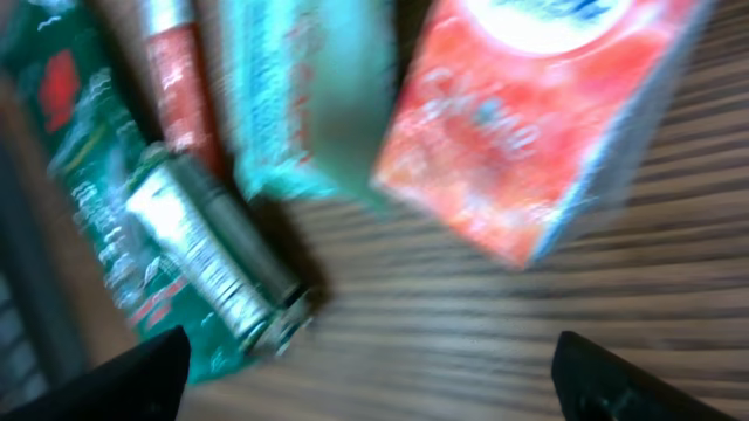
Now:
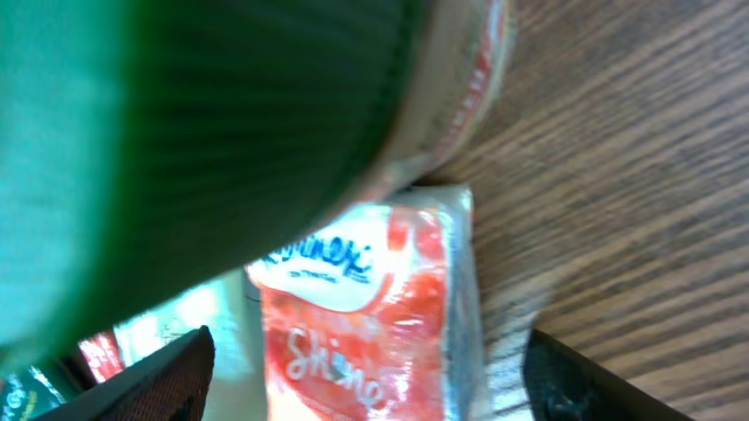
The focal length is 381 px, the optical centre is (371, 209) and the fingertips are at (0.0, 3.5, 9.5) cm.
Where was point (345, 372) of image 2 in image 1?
[494, 116]
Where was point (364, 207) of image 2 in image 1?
out of view
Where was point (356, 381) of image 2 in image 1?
[506, 125]
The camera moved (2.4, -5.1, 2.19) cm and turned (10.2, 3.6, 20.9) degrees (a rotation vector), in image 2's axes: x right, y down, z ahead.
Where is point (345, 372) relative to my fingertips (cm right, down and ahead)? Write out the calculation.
Same point in image 1: (494, 116)
Lens distortion: small
Corrected for the turn = (494, 116) rotated by (-10.2, -3.6, -20.9) degrees = (438, 154)
Parallax in y = 154 - 372 = -218 px
Pixels from centre = 154 - 209 = -55 px
Depth = (focal length * move down - pixels from centre * move ahead) / parallax = (381 * (-5.1) - (-55) * 2.19) / (-218) = (-1943.1 - (-120.45)) / (-218) = -1822.65 / (-218) = 8.4 cm
Right of the camera = (x - centre x) * depth / focal length = (345 - 371) * 8.4 / 381 = -0.6 cm
Down from the camera = (y - centre y) * depth / focal length = (372 - 209) * 8.4 / 381 = 3.6 cm
Offset = (right, down, depth) - fingertips = (-0.6, 3.6, 8.4) - (0.0, 3.5, 9.5) = (-0.6, 0.1, -1.1) cm
Would closing now pinch that exact spot? yes
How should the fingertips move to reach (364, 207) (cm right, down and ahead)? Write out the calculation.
Same point in image 1: out of view, so can't triangulate
Estimated depth: about 8.0 cm
Right of the camera = (x - centre x) * depth / focal length = (364 - 371) * 8.0 / 381 = -0.1 cm
Down from the camera = (y - centre y) * depth / focal length = (207 - 209) * 8.0 / 381 = 0.0 cm
Offset = (right, down, depth) - fingertips = (-0.1, 0.0, 8.0) - (0.0, 3.5, 9.5) = (-0.1, -3.5, -1.5) cm
Would closing now pinch that exact spot? no
